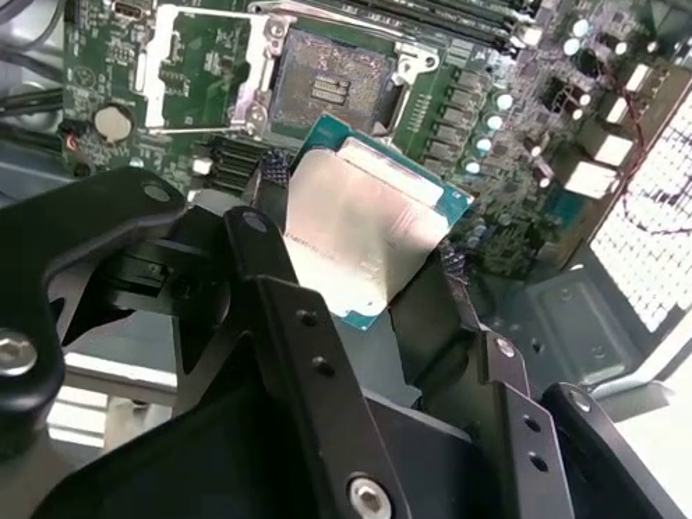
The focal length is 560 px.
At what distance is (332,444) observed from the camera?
6.6cm

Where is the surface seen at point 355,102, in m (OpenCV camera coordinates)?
(0.005, -0.086, 0.306)

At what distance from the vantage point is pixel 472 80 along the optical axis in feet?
0.981

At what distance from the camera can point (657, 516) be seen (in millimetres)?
89

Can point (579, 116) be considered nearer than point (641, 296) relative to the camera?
No

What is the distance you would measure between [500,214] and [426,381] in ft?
0.788

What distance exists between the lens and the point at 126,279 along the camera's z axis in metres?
0.098

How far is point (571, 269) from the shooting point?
323mm

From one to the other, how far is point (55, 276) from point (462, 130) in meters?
0.278

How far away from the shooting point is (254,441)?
0.228 feet

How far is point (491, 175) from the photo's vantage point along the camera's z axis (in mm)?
337

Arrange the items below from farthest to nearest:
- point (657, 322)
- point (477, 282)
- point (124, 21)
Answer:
point (477, 282) → point (124, 21) → point (657, 322)

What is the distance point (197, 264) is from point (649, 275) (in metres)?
0.243

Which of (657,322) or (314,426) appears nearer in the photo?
(314,426)

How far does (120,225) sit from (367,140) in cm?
6.9

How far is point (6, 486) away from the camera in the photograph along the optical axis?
56mm

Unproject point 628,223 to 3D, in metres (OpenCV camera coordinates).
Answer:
(0.146, -0.018, 0.296)

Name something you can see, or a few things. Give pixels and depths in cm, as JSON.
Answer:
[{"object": "thin silver cpu cover", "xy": [155, 76], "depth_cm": 25.2}]
